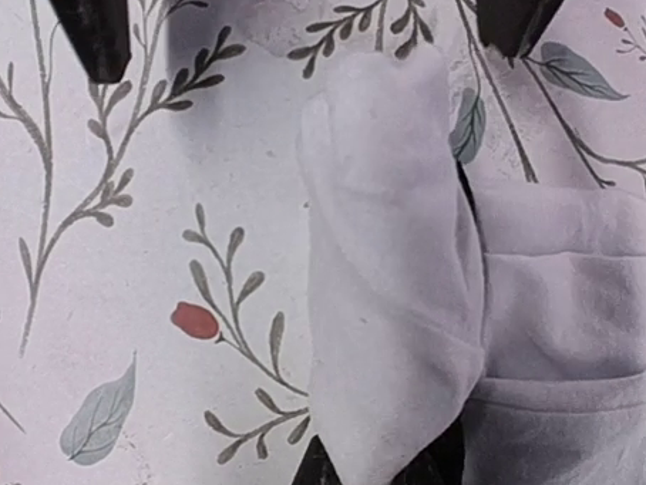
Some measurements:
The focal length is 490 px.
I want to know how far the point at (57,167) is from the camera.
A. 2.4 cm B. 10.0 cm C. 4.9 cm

B

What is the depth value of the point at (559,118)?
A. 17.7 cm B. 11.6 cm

B

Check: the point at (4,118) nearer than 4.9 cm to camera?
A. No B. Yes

A

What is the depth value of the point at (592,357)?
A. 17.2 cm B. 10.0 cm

B

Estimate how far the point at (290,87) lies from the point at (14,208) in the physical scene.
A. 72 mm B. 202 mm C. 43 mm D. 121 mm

A

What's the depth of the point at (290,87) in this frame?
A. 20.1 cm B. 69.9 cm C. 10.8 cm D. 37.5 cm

C

